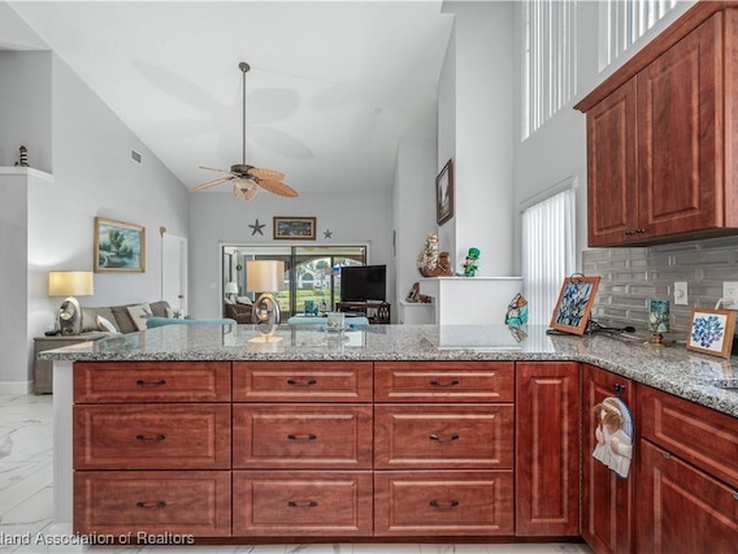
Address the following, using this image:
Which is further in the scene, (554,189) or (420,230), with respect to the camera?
(420,230)

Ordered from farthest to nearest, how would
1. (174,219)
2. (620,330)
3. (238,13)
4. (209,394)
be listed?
(174,219) → (238,13) → (620,330) → (209,394)

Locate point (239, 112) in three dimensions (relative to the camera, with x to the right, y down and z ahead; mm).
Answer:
(-1756, -2235, 6158)

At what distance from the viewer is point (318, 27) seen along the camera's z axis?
460cm

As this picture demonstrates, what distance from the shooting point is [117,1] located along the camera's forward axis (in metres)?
4.36

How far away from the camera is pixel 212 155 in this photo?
740cm

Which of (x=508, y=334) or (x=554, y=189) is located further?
(x=554, y=189)

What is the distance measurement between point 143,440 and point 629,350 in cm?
207

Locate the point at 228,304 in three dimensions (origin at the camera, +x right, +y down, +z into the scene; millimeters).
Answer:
(-2793, 554, 8987)

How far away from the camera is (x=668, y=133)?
5.32 ft

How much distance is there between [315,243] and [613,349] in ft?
24.0

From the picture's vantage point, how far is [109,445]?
191cm

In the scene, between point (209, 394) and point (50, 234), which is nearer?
point (209, 394)

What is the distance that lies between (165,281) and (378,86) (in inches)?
193

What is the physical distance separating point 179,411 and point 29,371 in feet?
12.8

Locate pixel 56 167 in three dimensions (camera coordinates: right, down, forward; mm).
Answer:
(-3449, -1213, 5026)

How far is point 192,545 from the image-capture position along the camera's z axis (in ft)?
6.44

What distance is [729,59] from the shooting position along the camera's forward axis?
4.55 feet

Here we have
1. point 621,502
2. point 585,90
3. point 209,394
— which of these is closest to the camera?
point 621,502

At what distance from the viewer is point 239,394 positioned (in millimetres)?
1888

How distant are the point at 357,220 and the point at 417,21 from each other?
15.5 feet

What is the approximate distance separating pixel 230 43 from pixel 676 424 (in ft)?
16.9

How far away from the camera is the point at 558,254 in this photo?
3213 mm
